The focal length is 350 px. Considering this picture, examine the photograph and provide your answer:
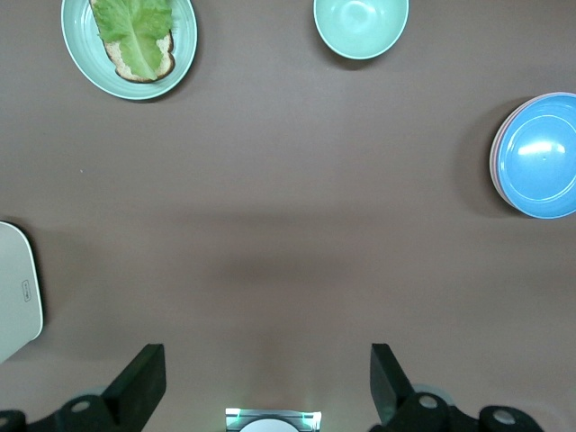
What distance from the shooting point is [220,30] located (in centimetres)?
54.0

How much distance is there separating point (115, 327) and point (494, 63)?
806mm

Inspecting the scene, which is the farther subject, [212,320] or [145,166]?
[212,320]

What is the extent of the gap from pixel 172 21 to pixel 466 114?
1.613ft

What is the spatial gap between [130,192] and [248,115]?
0.795 feet

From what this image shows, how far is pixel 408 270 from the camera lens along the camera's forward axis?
25.01 inches

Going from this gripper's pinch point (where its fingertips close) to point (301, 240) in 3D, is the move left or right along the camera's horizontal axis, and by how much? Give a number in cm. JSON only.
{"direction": "right", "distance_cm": 3.0}

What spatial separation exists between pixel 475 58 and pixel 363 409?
2.222 feet

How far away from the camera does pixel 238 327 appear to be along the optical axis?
65.7cm

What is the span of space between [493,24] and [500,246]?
1.212 feet

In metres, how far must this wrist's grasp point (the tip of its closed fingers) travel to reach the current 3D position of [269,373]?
0.569

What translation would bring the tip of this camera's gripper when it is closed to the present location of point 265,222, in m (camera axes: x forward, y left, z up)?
(0.446, 0.035, 0.057)

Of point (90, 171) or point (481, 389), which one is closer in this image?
point (90, 171)

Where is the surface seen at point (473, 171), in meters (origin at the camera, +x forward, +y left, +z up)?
(0.596, -0.315, 0.083)

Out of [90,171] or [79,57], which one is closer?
[79,57]

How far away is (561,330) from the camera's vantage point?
26.30 inches

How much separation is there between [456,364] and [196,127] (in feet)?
2.162

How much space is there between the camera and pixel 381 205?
607mm

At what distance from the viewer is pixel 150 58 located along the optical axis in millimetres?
515

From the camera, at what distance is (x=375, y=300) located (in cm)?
64.8

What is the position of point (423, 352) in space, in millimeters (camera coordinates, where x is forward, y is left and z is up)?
(675, -258, -258)

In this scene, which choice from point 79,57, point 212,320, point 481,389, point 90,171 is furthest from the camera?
point 481,389

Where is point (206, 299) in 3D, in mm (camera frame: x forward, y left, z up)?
(642, 155, -146)

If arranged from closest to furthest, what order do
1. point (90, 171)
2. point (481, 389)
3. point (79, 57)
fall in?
point (79, 57)
point (90, 171)
point (481, 389)

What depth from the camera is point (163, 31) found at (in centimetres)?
52.4

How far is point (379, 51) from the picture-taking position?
513 mm

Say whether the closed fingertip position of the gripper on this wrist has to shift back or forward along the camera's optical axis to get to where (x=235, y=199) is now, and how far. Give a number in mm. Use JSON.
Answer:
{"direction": "forward", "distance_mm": 436}
